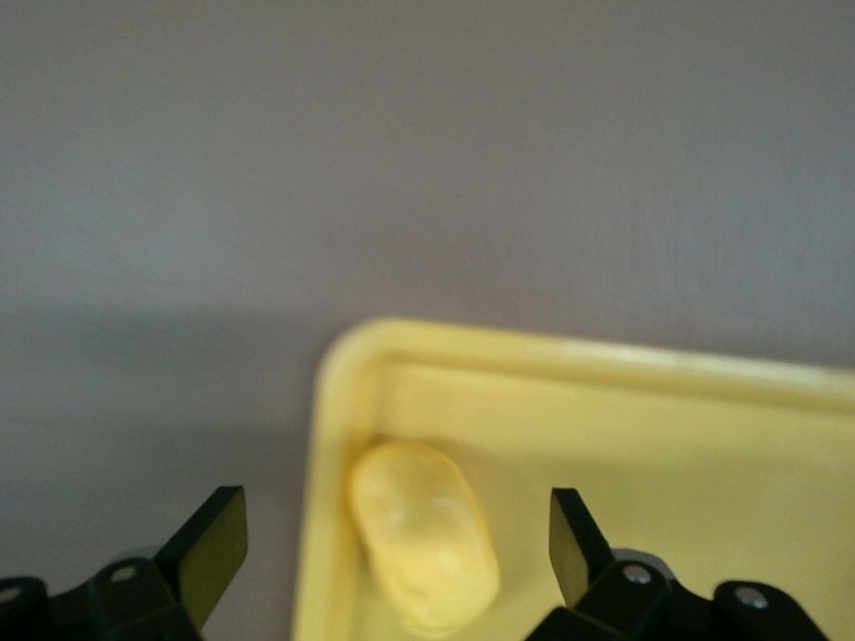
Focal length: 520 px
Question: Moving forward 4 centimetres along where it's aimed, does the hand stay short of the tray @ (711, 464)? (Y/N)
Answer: Y

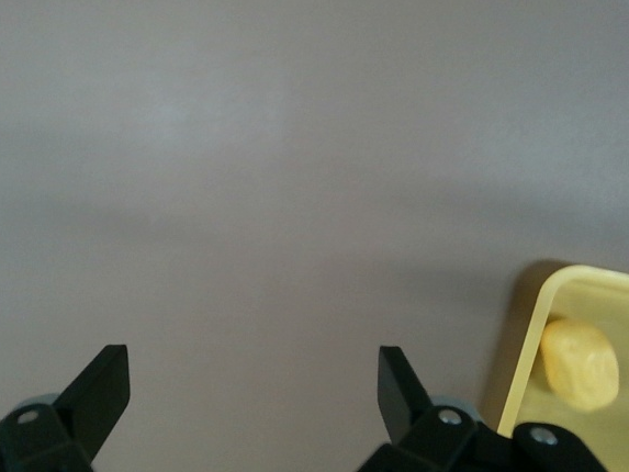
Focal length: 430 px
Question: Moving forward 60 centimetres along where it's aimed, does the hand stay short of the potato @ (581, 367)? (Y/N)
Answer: N

